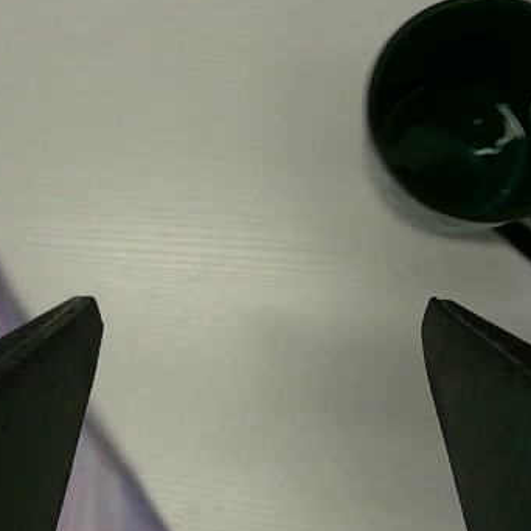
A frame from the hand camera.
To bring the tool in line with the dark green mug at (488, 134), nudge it right.
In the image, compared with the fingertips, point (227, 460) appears lower.
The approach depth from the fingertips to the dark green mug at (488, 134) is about 14.9 cm.
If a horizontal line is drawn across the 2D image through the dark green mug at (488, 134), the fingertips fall below it.
